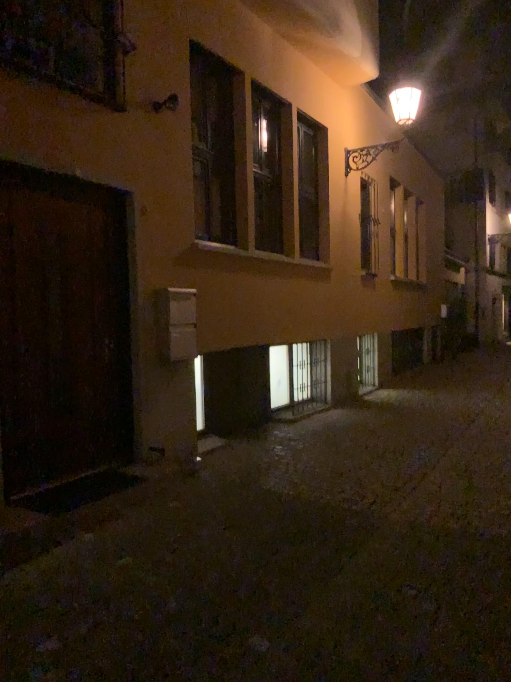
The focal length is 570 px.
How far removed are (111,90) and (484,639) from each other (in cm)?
451

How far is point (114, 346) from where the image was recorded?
487cm

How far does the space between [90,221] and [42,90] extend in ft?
3.33

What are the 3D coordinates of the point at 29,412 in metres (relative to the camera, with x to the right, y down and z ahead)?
(-1.66, 0.58, 4.18)

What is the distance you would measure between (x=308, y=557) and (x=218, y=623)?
878mm

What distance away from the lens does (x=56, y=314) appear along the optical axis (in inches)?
172

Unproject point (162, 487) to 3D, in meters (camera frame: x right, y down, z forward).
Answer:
(-0.73, 1.22, 4.49)

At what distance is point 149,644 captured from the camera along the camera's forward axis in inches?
99.6

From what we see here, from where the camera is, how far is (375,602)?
9.46 feet

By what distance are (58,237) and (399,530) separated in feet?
10.7

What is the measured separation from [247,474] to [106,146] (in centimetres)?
297

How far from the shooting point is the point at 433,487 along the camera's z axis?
4.62m

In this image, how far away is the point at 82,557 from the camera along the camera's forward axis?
329 centimetres

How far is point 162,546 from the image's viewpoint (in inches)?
137

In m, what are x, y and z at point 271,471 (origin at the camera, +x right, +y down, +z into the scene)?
(0.15, 1.21, 4.96)

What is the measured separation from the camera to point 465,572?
3172 millimetres

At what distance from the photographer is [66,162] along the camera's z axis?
14.1 ft

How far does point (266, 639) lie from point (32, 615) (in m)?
1.11
